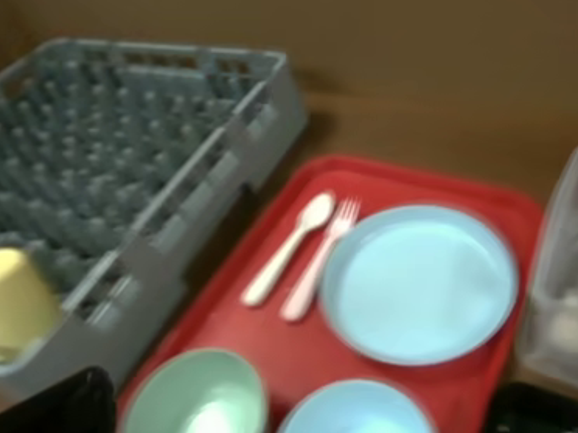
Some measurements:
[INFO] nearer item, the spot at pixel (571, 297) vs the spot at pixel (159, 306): spot at pixel (571, 297)
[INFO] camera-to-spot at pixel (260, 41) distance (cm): 77.3
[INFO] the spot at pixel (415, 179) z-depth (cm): 57.7
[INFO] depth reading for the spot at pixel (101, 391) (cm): 9.7
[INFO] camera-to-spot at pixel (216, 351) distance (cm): 45.0
